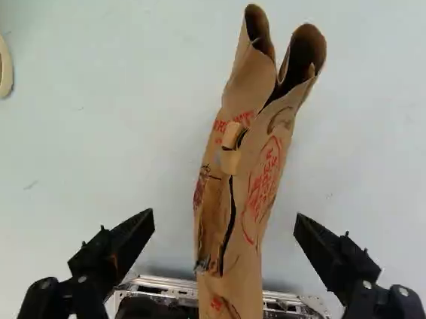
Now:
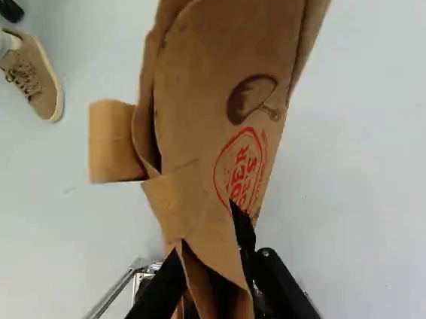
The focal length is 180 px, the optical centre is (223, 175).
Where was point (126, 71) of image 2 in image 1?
[87, 22]
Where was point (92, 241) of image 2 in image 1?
[65, 245]
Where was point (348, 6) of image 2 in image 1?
out of view
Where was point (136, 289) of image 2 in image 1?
[116, 308]
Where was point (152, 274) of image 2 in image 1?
[136, 291]
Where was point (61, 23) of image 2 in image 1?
out of view
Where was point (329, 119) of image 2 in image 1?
[368, 88]
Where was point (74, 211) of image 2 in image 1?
[40, 210]
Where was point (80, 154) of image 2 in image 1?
[39, 140]
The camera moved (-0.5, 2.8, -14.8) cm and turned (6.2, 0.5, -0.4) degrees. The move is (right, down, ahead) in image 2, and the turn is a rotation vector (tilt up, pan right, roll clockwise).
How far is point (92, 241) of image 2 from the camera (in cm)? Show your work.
Match in image 1: (65, 245)
Lens distortion: small
Corrected for the turn = (65, 245) rotated by (-6.2, -0.5, 0.4) degrees = (54, 268)
Parallax in x = 54 − 92 = -38 px
Pixels from centre = 54 − 223 = -169 px
Depth = (focal length × move right − pixels from centre × move ahead) / parallax = (180 × (-0.5) − (-169) × (-14.8)) / (-38) = (-90 − 2501.2) / (-38) = -2591.2 / (-38) = 68.2 cm
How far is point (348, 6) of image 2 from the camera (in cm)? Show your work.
Match in image 1: out of view, so can't triangulate
Estimated depth ≈ 57.7 cm
